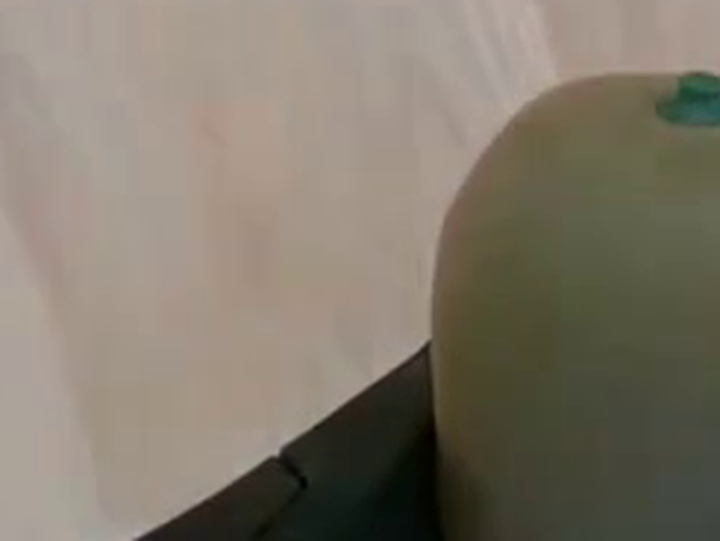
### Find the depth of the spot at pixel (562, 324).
7.1 centimeters.

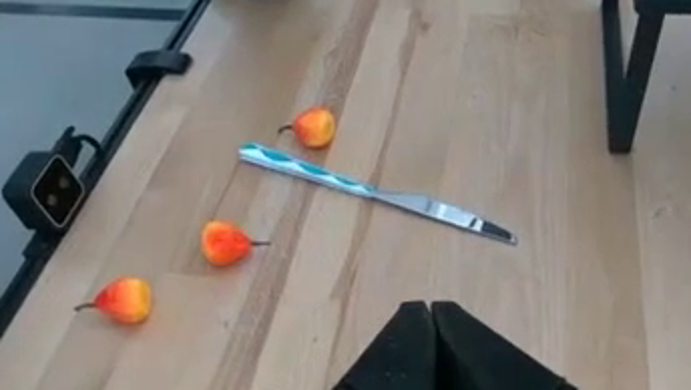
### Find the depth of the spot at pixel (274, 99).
58.2 centimeters.

